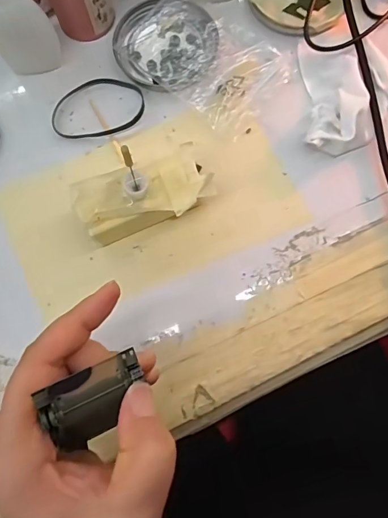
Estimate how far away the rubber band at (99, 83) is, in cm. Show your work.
Endpoints: (51, 117), (144, 98)
Actual span ≈ 7.1 cm
Span in the image = √((144 - 51)² + (117 - 98)²) = 95 px
Focal length ≈ 410 px
Distance from the camera = focal length × actual span / span in the image = 410 × 7.1 / 95 = 30.6 cm
